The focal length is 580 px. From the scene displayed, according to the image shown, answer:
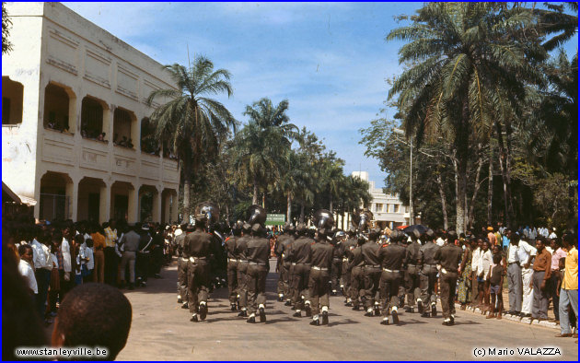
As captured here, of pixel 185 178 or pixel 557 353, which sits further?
pixel 185 178

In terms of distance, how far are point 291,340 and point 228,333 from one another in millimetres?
1232

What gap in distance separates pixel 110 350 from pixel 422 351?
7.73m

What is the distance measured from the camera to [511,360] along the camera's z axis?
875 cm

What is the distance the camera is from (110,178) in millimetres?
27469

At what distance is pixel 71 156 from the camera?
2423 centimetres

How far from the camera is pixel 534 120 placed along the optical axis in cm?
3062

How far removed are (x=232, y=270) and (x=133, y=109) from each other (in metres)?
17.8

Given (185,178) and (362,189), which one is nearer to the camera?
(185,178)

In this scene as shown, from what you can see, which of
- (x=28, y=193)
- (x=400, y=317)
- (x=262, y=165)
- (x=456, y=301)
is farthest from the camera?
(x=262, y=165)

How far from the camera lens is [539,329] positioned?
12.3 m

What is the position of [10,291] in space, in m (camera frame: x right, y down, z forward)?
(-0.72, 0.28, 1.51)

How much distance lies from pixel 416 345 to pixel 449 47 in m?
16.5

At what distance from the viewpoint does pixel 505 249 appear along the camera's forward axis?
23.8 metres

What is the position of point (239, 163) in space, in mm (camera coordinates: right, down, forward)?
(-3803, -1361, 44125)

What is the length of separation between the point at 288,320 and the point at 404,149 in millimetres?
31259

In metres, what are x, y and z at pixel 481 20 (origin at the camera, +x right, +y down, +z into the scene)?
(7.46, -6.24, 22.62)

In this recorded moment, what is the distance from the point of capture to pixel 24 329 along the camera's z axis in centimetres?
149

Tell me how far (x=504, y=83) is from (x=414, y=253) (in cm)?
1155

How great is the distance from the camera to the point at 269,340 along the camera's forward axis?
9.75 m

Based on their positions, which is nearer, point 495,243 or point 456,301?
point 456,301

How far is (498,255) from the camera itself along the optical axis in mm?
13773

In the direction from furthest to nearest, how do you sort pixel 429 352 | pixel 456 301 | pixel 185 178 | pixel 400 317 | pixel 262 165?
pixel 262 165, pixel 185 178, pixel 456 301, pixel 400 317, pixel 429 352
